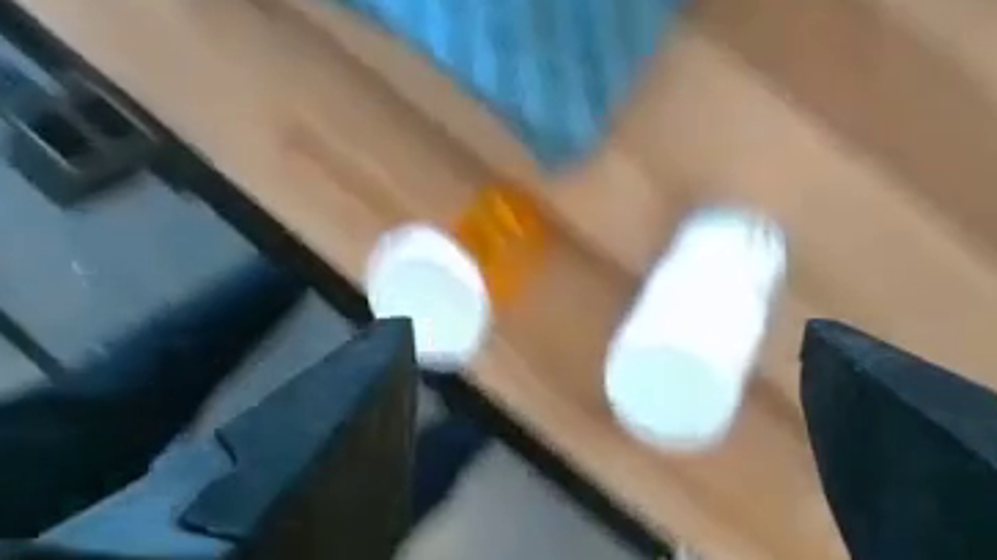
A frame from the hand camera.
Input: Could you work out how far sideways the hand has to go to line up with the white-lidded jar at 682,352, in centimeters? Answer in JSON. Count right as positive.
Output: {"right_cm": 3.1}
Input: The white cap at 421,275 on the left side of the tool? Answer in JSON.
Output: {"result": true}
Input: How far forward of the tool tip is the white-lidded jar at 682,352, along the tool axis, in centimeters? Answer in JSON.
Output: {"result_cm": 12.9}
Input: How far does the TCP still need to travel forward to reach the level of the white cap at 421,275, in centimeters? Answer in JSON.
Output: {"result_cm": 18.0}
